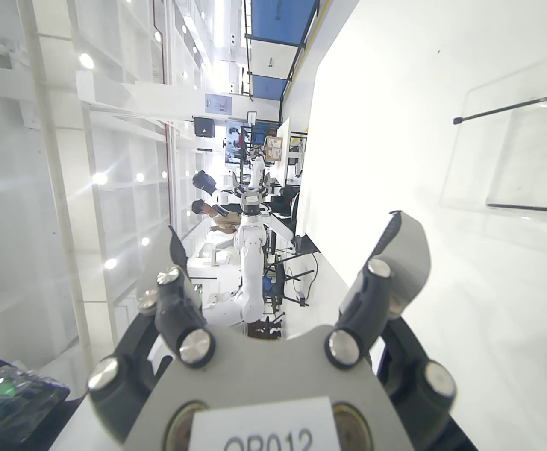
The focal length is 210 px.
Between the spot at [193, 239] and the spot at [317, 74], which is at greater depth? -> spot at [193, 239]
Depth of the spot at [74, 171] from the viewer in centimeters? -> 313.7
Say which is nearer to the lens: the spot at [414, 161] or the spot at [469, 405]. -> spot at [469, 405]
Compute the depth of the spot at [460, 333] in camera coordinates. In centimeters, please. -> 17.9
how far apart the spot at [414, 161] and the spot at [317, 74]
In centimeters, please. -> 61.0
the depth at the spot at [107, 130] in centimeters? -> 360.0
Based on this photo, what's the distance between the spot at [469, 405] and the spot at [74, 171] in centimeters? -> 472.3
